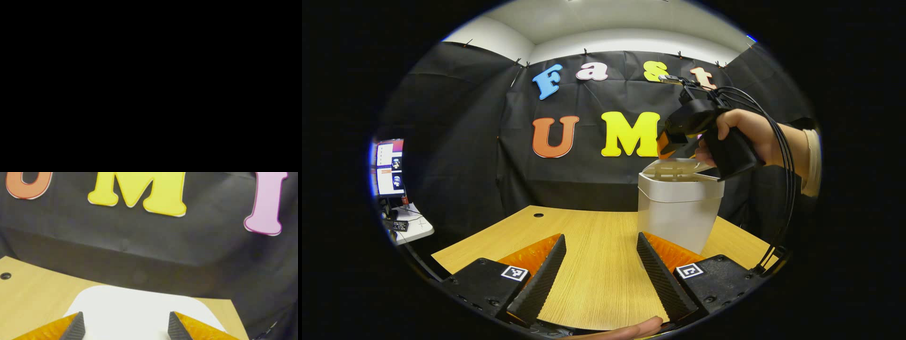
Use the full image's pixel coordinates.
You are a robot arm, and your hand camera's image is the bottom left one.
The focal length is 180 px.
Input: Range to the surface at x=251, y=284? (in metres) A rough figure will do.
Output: 0.65m
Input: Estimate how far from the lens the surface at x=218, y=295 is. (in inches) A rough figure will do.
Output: 28in
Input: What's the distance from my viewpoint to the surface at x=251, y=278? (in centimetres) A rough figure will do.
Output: 64cm
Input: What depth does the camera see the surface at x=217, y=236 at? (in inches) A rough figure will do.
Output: 23in
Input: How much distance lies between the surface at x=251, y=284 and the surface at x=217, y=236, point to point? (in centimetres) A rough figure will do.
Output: 31cm
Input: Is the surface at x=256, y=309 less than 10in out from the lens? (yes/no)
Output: no
